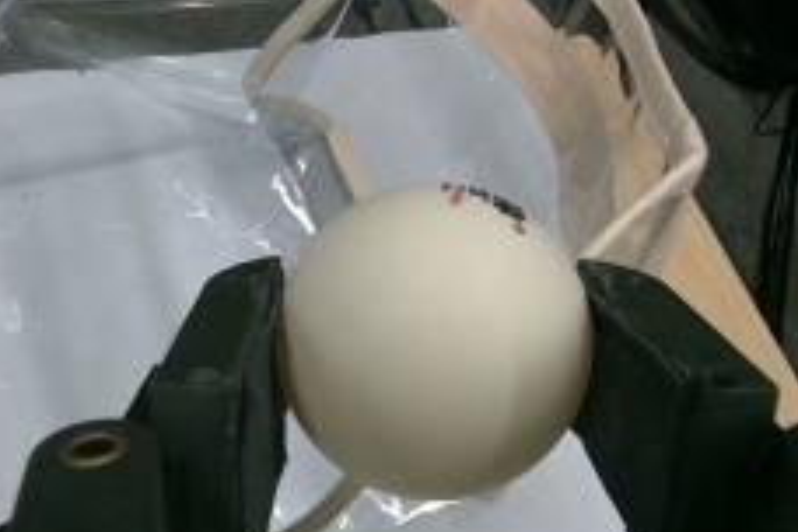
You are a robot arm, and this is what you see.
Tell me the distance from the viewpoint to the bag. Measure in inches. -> 15 inches
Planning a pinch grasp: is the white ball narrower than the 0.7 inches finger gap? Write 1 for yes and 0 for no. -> 0
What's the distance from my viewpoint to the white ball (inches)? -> 3 inches
